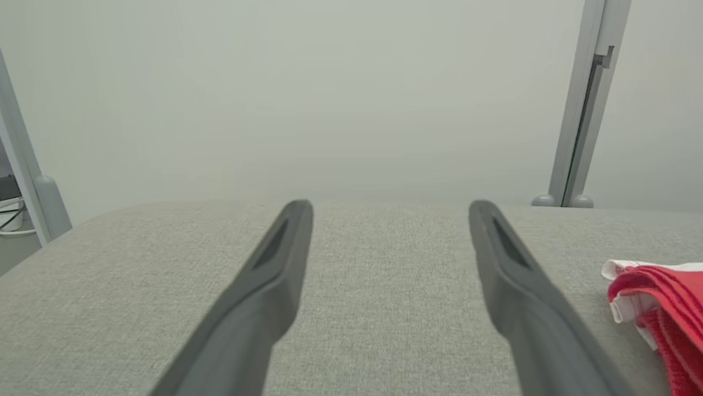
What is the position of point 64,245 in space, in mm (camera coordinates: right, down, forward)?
(-288, 47, 445)

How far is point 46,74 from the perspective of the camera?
0.783 metres

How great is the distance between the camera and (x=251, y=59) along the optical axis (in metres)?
0.705

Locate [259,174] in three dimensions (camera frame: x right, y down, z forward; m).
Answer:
(-0.173, -0.046, 0.808)

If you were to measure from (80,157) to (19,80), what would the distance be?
168mm

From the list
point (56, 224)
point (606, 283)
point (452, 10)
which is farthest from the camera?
point (56, 224)

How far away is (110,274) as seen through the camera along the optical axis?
37.0cm

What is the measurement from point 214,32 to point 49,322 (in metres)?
0.521

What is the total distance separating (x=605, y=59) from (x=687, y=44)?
0.127 m

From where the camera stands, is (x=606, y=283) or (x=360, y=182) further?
(x=360, y=182)

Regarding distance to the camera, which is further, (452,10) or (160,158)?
(160,158)

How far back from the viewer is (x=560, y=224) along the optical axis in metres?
0.386

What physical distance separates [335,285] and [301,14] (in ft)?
1.618

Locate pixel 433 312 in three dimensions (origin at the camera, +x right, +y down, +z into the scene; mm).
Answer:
(58, 81, 289)

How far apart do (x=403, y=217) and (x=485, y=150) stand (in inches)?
14.01

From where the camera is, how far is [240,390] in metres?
0.066

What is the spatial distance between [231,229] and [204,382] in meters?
0.375

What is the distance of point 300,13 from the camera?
65.6 cm

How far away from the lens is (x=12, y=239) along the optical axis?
47.74 inches

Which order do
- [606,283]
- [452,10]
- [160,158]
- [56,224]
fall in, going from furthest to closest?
1. [56,224]
2. [160,158]
3. [452,10]
4. [606,283]

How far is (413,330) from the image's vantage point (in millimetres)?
276

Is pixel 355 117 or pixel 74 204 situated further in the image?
pixel 74 204

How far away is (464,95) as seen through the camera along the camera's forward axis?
0.669 meters
